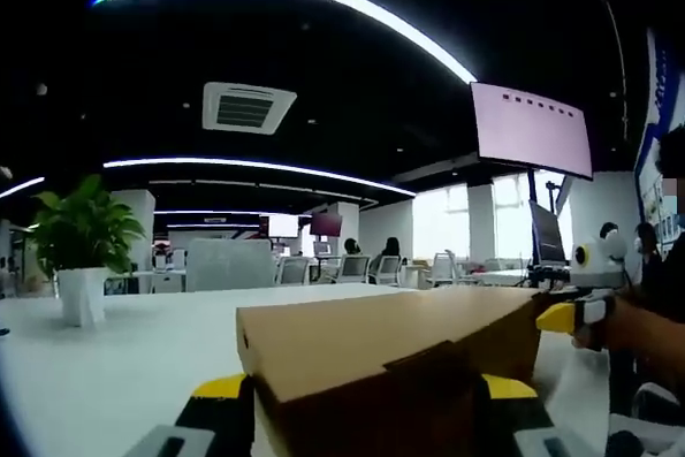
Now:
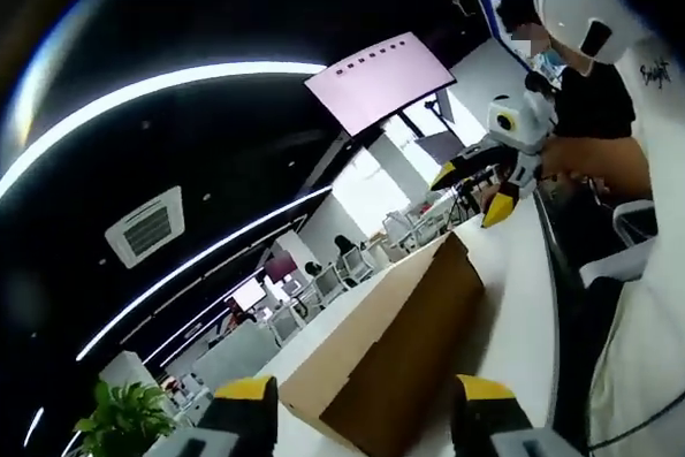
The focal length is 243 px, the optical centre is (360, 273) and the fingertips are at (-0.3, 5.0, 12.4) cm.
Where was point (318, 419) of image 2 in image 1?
[278, 401]
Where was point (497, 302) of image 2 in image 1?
[544, 396]
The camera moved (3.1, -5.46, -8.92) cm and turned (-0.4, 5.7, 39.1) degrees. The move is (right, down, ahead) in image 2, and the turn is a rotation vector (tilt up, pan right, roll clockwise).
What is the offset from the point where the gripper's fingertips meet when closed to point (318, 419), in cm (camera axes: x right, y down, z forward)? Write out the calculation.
Same point in image 1: (278, 401)
Lens distortion: too large to triangulate
Depth ≈ 15.6 cm
Right of the camera ≈ -3.1 cm
Down from the camera ≈ 10.9 cm
Offset = (right, down, depth) - fingertips = (-3.1, 10.9, 15.6) - (-0.3, 5.0, 12.4) = (-2.8, 5.9, 3.2) cm
Between the fingers? no
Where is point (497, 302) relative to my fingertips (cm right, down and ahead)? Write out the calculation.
Same point in image 1: (544, 396)
Lens distortion: too large to triangulate
Depth ≈ 28.5 cm
Right of the camera ≈ 18.3 cm
Down from the camera ≈ 3.8 cm
Offset = (right, down, depth) - fingertips = (18.3, 3.8, 28.5) - (-0.3, 5.0, 12.4) = (18.6, -1.2, 16.1) cm
Between the fingers? no
